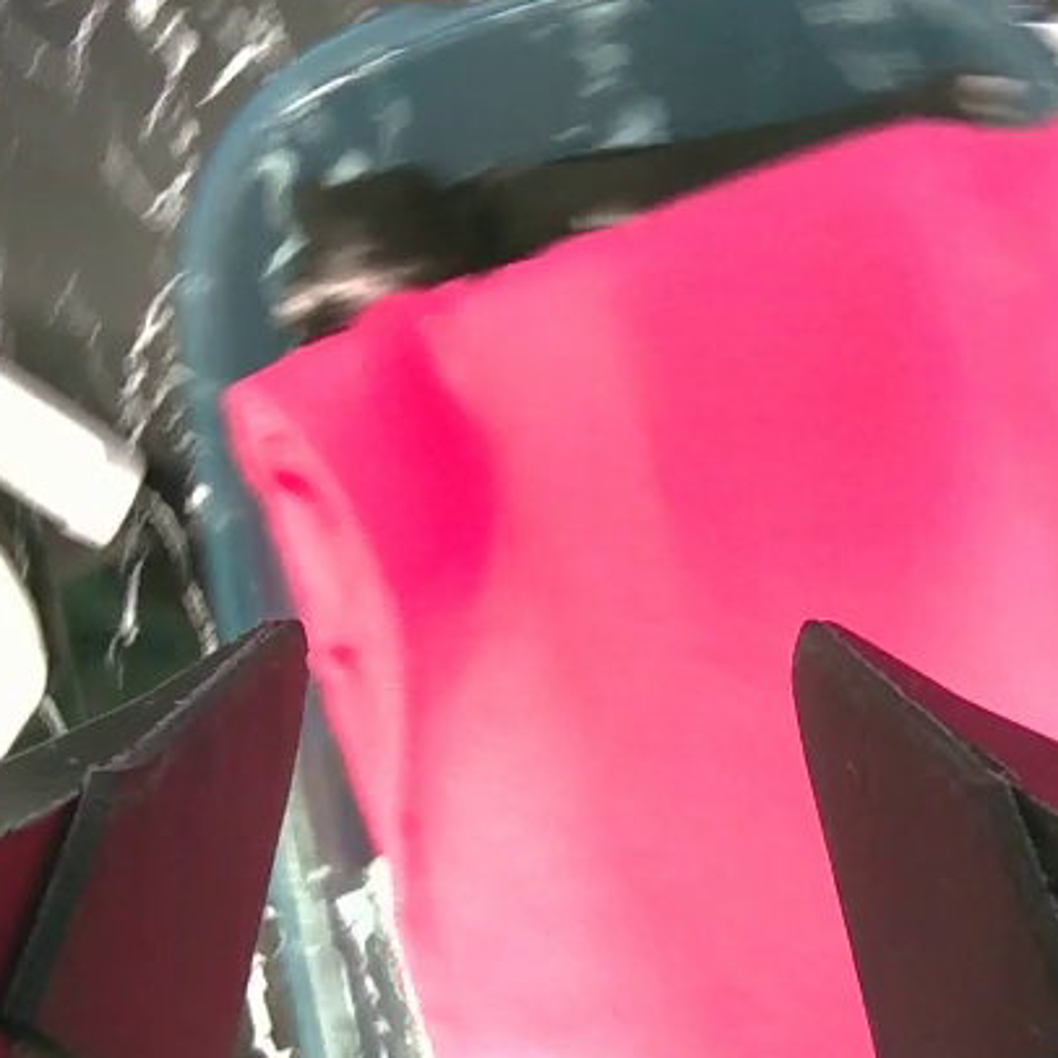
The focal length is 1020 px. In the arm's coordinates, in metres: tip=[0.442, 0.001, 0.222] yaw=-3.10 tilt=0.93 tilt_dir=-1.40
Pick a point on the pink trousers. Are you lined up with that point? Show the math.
Pink trousers: pixel (759, 532)
Going straight down, the gripper lands at: (632, 610)
Error right in the image ≈ 0.033 m
Error up in the image ≈ 0.020 m
Image right, in the arm's axes = (cos(yaw), sin(yaw)) = (cos(-3.10), sin(-3.10)) = (-0.999, -0.042)
Image up, in the arm's axes = (-sin(yaw), cos(yaw)) = (0.042, -0.999)
Move = error right * image right + error up * image up = 0.033 * (-0.999, -0.042) + 0.020 * (0.042, -0.999) = (-0.032, -0.021) m
New position = tip + move = (0.442, 0.001) + (-0.032, -0.021) = (0.410, -0.020) m
Distance to move = sqrt((-0.032)^2 + (-0.021)^2) = 0.038 m
Lined up (within 0.02 m)? 0.038 >= 0.02, so no
